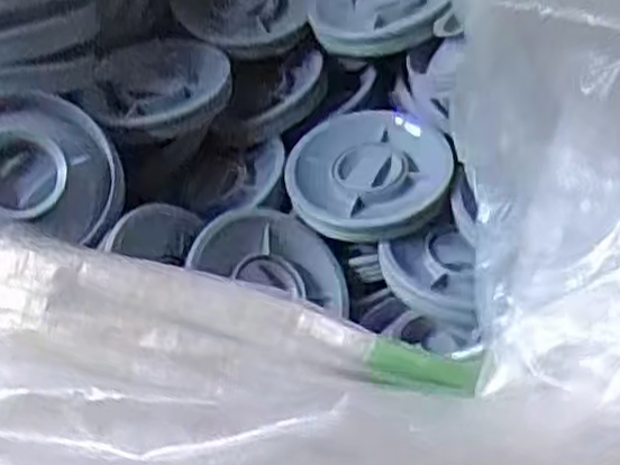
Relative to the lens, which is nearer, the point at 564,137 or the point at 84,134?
the point at 564,137

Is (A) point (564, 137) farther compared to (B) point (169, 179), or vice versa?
(B) point (169, 179)

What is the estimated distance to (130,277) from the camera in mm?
532

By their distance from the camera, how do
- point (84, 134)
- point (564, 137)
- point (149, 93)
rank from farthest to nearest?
point (149, 93) > point (84, 134) > point (564, 137)

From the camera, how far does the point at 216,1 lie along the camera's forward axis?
33.21 inches

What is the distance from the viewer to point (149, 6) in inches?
31.04

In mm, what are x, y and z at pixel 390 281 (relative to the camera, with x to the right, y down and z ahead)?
(66, 40, 728)

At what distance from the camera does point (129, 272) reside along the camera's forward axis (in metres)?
0.534

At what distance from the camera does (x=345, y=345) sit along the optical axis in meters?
0.543

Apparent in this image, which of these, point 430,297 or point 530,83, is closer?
point 530,83

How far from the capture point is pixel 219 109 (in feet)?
2.460

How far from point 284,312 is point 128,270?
99 millimetres

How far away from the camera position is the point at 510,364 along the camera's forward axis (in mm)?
516

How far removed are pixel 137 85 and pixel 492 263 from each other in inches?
14.82

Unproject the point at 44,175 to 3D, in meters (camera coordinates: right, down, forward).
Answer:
(-0.198, -0.042, 0.649)

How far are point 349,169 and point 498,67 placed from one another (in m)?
0.196

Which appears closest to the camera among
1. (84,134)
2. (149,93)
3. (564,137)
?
(564,137)

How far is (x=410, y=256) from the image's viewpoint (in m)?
0.722

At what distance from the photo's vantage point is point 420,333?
0.717 meters

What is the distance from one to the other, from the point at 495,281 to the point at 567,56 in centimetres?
14.2

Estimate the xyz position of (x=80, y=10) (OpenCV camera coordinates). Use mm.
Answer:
(-196, -189, 745)

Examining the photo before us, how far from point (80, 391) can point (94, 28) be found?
1.428 ft

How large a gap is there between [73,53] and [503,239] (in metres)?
0.409
